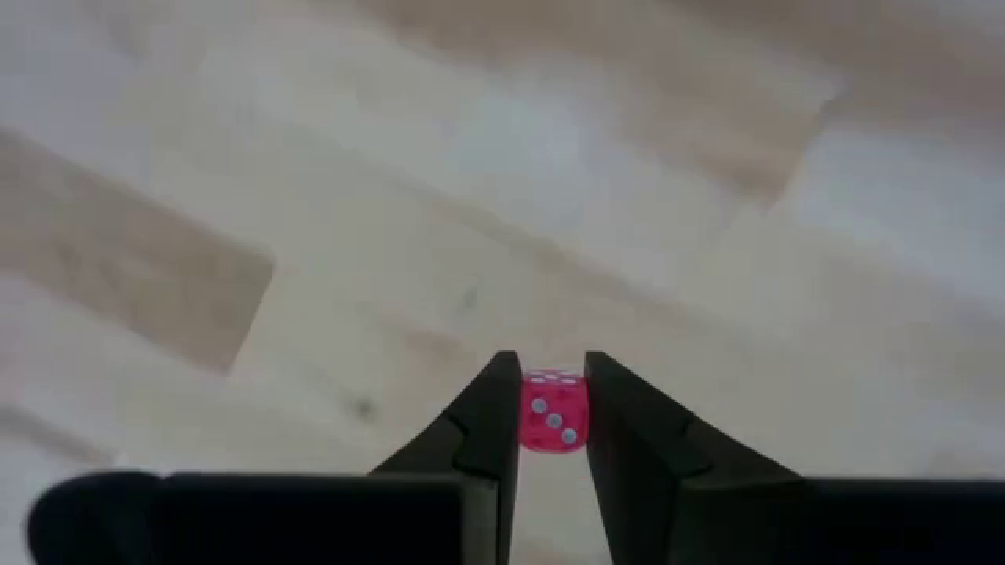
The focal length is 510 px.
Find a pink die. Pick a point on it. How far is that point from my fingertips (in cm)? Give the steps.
Where the fingertips would meet: at (552, 370), depth ≈ 10.9 cm
Pink die: at (553, 399), depth ≈ 9.4 cm
Ahead = object depth − fingertip depth = 9.4 − 10.9 = -1.5 cm
Right of the fingertips ≈ -0.1 cm
Down from the fingertips ≈ 0.3 cm
Straight-line distance = √(ahead² + right² + down²) = √((-1.5)² + (-0.1)² + 0.3²) = 1.5 cm
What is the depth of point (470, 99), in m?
0.17
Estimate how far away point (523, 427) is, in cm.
9.4
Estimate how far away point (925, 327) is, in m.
0.17
